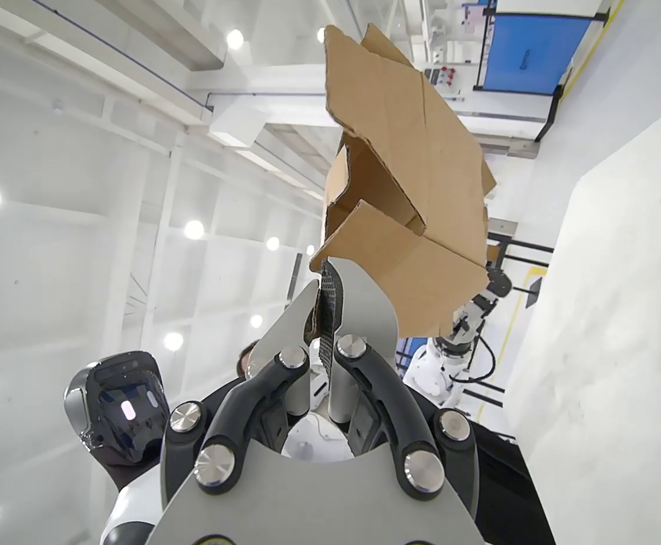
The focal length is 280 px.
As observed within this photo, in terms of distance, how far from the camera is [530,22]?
2603 mm

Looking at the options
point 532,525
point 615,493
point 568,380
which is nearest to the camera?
point 615,493

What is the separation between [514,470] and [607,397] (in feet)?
2.211

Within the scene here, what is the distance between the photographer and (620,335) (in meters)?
0.352

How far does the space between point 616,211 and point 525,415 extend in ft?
1.495

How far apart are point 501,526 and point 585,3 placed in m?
3.930

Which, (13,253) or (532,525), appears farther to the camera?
(13,253)

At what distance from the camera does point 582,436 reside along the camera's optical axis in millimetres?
374

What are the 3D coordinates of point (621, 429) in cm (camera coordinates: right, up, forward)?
(33.8, -18.3, 29.8)

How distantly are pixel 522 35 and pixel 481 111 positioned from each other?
3.470 feet

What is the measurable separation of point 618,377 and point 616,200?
298mm

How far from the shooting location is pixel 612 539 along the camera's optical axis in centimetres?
24.7

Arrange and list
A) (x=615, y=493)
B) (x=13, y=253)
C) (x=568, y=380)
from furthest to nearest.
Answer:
(x=13, y=253)
(x=568, y=380)
(x=615, y=493)

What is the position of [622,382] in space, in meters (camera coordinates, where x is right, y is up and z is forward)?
(0.361, -0.137, 0.323)

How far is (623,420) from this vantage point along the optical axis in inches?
11.76

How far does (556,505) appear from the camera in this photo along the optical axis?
1.234 ft

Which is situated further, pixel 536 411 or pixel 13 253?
pixel 13 253

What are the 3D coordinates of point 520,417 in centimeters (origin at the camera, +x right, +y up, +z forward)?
(43.9, -34.2, 63.3)

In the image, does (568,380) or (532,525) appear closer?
(568,380)

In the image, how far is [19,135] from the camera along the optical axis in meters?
2.993

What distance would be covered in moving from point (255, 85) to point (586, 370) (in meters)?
5.122

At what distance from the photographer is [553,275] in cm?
65.9

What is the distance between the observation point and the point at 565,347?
0.510 metres
